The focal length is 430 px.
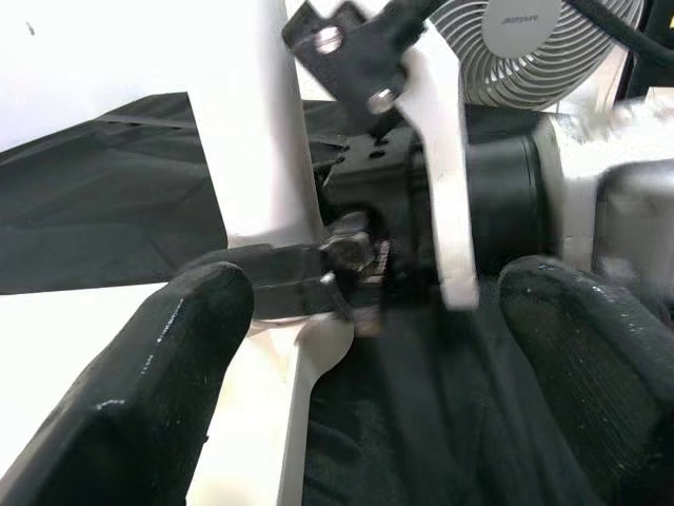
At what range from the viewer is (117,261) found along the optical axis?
0.873 ft

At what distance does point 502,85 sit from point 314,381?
39.0 centimetres

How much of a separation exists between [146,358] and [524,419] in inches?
5.67

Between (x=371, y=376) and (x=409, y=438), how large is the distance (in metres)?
0.030

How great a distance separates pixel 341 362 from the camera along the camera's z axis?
18.9 centimetres

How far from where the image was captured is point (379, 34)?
9.6 centimetres

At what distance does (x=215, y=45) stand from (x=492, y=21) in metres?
0.358

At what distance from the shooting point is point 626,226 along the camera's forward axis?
0.340 feet

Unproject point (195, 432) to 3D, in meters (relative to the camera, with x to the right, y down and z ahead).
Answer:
(-0.024, 0.030, 0.070)

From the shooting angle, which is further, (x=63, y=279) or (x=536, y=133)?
(x=63, y=279)

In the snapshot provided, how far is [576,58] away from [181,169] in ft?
1.287

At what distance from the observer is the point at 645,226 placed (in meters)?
0.102

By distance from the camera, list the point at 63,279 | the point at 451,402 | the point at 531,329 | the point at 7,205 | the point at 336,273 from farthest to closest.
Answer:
the point at 7,205
the point at 63,279
the point at 451,402
the point at 336,273
the point at 531,329

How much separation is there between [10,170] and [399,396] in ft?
1.482

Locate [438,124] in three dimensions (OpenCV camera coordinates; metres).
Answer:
(0.024, -0.031, 0.105)

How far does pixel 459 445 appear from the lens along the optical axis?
15.5 cm

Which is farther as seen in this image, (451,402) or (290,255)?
(451,402)

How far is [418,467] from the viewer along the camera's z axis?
15.0 cm

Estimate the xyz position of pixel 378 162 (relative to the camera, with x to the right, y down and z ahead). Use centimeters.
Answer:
(1.1, -2.6, 12.6)

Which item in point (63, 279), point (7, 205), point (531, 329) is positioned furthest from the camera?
point (7, 205)

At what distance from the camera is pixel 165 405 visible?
61mm

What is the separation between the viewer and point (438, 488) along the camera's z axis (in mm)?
144
